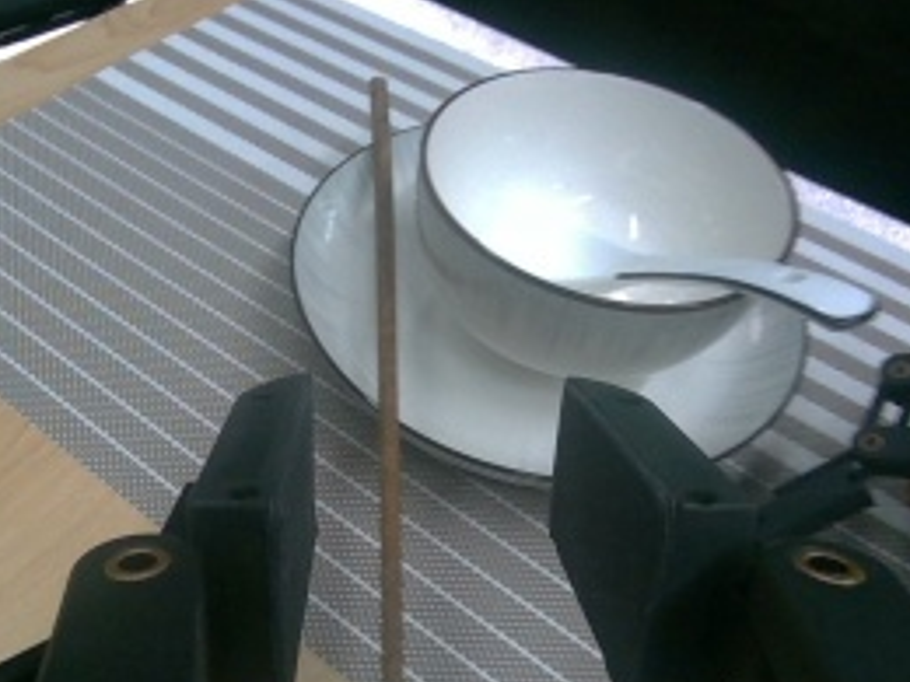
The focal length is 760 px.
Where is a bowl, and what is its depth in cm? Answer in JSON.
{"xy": [586, 173], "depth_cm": 26.9}
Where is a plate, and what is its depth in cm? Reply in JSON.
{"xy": [477, 403], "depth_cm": 25.6}
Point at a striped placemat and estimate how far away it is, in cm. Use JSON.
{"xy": [75, 250], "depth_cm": 30.1}
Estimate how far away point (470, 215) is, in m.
0.27
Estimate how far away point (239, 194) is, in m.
0.33
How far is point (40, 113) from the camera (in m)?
0.35
